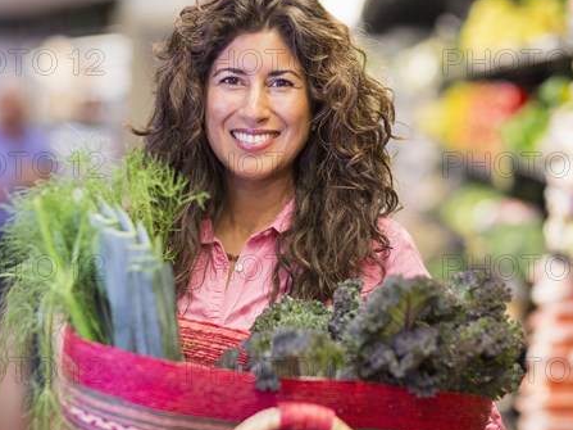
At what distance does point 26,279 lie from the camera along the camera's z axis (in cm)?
177

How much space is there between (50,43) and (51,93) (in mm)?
797

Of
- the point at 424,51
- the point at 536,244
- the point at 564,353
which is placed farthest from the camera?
the point at 424,51

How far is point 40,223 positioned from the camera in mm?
1719

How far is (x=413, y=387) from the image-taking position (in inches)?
63.2

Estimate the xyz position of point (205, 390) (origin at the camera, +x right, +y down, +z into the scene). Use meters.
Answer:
(-0.12, 0.25, 1.57)

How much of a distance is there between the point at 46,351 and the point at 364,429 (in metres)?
0.51

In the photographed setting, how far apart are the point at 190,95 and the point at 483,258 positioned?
3.61 m

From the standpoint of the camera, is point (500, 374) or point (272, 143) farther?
point (272, 143)

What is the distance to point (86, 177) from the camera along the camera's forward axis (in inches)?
71.9

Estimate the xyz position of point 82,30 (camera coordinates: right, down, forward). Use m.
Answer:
(-3.40, -3.08, 18.31)

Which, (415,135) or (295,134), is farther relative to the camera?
(415,135)

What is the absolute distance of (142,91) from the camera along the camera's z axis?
865cm

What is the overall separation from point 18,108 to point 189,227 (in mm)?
4719

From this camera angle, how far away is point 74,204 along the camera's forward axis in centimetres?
173

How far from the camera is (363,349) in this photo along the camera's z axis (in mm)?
1610

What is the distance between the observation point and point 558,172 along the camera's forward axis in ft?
14.0

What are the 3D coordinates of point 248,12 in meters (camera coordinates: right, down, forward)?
(-0.08, -0.41, 2.24)

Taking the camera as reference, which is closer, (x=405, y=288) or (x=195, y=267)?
(x=405, y=288)

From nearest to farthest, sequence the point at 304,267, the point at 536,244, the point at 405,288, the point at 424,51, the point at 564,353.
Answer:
the point at 405,288, the point at 304,267, the point at 564,353, the point at 536,244, the point at 424,51

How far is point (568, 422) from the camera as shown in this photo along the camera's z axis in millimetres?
4195

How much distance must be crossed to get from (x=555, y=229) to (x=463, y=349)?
282cm

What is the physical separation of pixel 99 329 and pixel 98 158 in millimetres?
556
